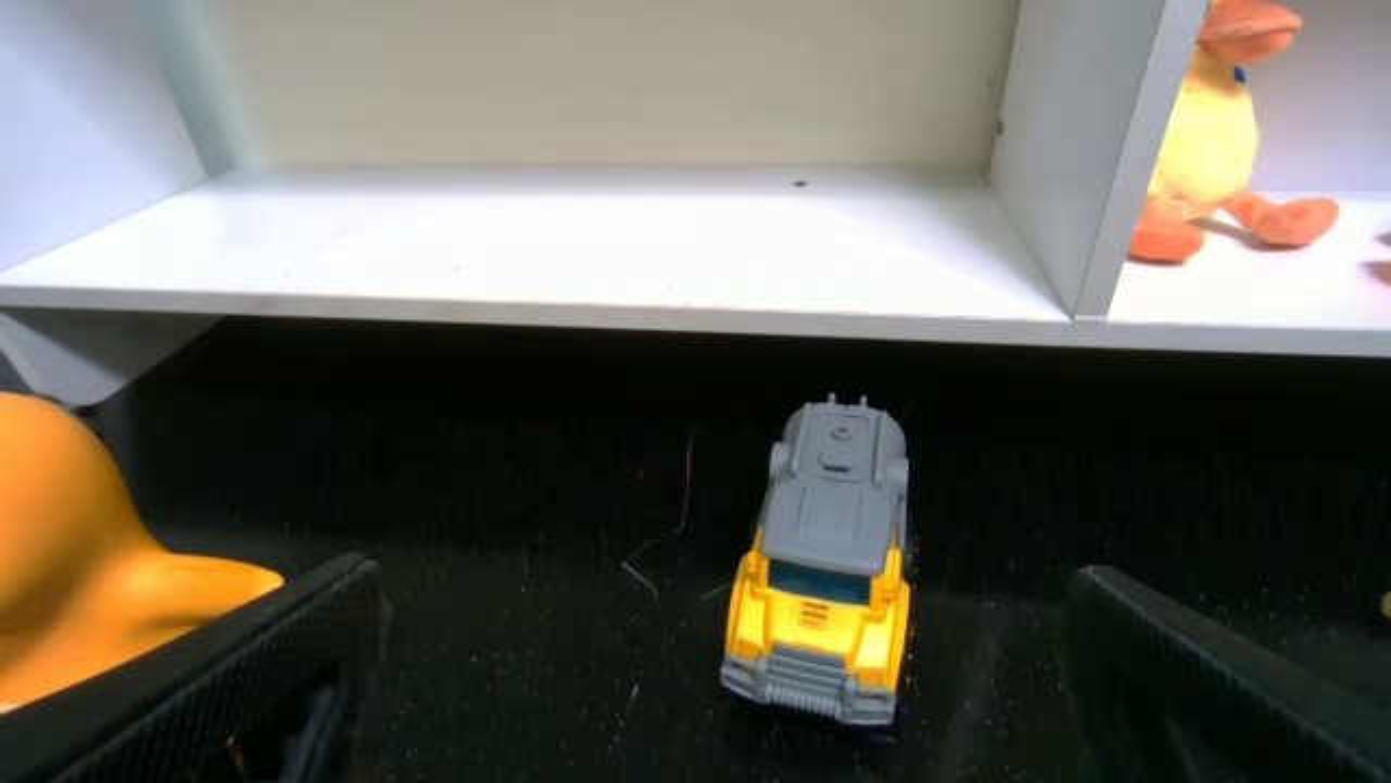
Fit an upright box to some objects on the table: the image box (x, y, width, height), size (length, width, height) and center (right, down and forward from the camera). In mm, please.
yellow toy truck: [722, 396, 191, 330]; [98, 56, 72]; [48, 64, 257] mm

